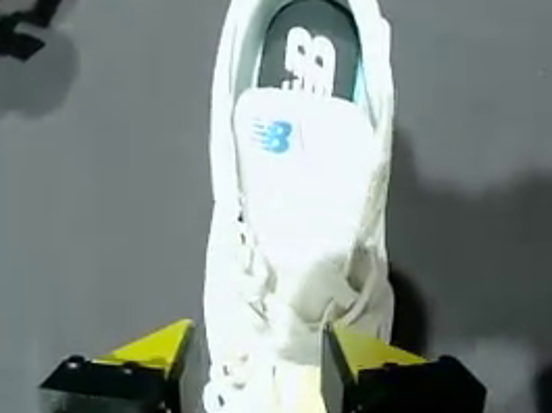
- How wide is the tongue at 303,144 from the gripper's point of view?
- My estimate is 5.3 cm.
- What is the maximum extent of the tongue at 303,144?
- It's 9.8 cm long.
- Can you measure the tongue at 303,144 to the black-marked insole at 311,42?
- Close to 7.8 cm.
